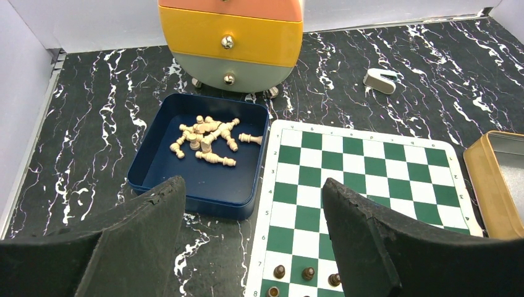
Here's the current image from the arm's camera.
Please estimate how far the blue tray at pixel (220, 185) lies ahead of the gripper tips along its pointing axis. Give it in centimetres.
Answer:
About 15.0 cm.
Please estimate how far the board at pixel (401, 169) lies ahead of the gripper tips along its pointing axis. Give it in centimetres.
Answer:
About 18.3 cm.
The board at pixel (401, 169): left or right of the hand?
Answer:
Right.
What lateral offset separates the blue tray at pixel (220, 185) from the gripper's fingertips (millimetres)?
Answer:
Left: 56 mm.
